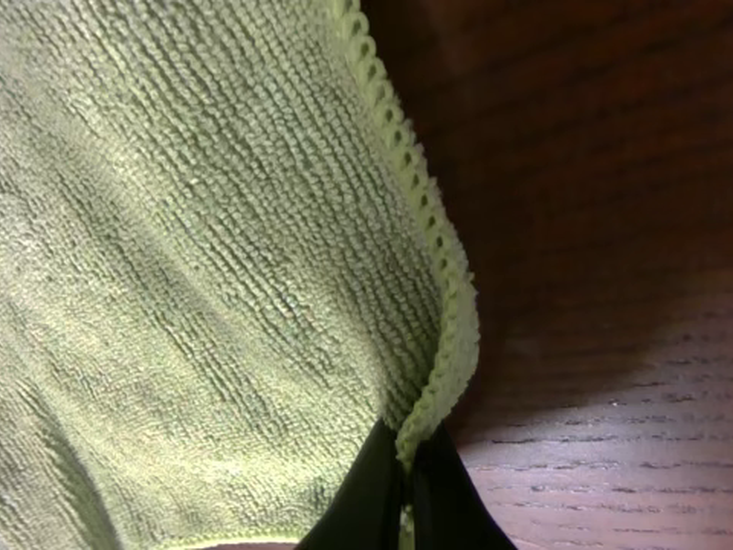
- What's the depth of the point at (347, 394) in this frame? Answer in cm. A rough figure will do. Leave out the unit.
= 10
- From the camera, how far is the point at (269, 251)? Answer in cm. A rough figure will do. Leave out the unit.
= 9
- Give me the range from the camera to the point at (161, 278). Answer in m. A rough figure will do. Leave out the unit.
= 0.10
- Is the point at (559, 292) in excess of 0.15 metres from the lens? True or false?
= false
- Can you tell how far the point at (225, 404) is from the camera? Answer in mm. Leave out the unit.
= 112
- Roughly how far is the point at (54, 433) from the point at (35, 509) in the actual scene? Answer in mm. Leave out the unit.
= 37
